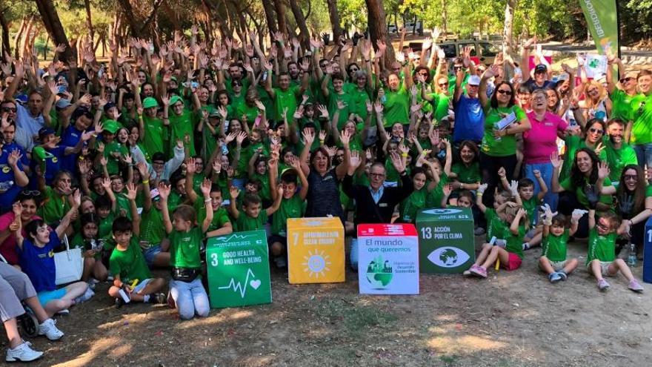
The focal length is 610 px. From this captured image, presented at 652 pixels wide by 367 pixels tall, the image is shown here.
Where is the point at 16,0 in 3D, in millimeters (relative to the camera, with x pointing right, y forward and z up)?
(-13339, 26094, 7892)

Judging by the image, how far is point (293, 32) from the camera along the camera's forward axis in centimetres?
2595

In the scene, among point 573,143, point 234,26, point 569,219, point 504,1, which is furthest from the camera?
point 234,26

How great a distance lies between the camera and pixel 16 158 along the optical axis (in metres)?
6.70

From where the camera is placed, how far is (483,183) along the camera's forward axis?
26.5ft

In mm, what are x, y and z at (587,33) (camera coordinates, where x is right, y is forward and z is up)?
(16110, 37219, 9206)

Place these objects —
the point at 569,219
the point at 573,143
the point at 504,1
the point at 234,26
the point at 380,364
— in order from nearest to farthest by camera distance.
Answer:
1. the point at 380,364
2. the point at 569,219
3. the point at 573,143
4. the point at 504,1
5. the point at 234,26

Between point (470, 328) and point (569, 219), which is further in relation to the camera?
point (569, 219)

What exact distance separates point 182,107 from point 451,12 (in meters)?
31.5

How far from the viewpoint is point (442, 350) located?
5086mm

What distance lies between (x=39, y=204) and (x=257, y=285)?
280cm

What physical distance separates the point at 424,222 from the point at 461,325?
1.39 m

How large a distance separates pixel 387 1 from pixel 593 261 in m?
46.3

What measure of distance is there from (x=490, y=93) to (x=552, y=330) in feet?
16.8

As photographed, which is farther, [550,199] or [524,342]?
[550,199]

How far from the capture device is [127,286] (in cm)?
613

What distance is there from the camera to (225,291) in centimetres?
599

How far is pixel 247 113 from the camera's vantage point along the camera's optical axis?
9297 millimetres

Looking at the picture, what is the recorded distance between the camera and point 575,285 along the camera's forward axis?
21.0 ft

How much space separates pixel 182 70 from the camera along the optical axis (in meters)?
11.4

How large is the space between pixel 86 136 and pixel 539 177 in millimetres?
5804

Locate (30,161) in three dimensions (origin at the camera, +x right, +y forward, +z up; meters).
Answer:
(-3.61, 7.38, 0.26)

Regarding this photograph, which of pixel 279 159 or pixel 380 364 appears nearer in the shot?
pixel 380 364
